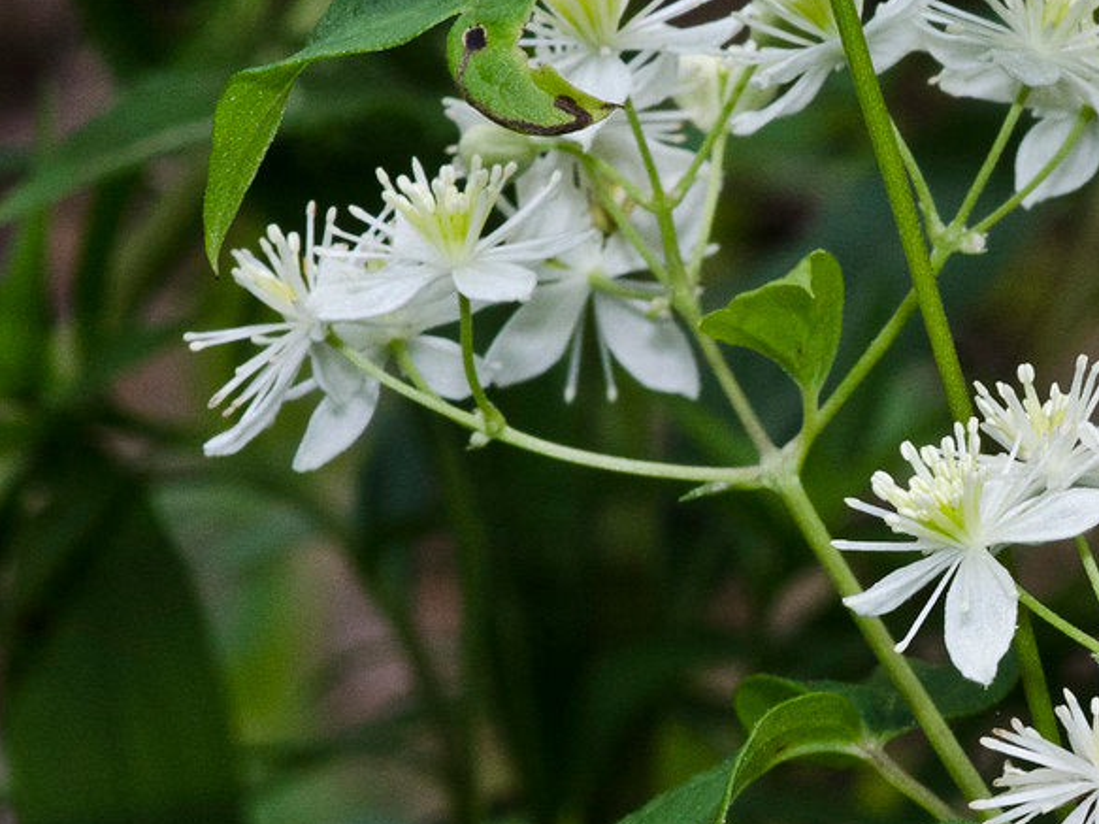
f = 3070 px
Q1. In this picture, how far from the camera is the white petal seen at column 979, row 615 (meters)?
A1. Maybe 0.239 m.

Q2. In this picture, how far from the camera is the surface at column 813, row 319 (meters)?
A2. Maybe 0.247 m.

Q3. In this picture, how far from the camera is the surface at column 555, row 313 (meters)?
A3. Maybe 0.276 m.

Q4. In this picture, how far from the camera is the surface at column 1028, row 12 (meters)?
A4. Maybe 0.271 m.

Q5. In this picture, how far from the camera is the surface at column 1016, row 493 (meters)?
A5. Maybe 0.240 m.

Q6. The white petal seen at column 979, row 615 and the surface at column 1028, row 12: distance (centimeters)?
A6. Around 6.0 cm.

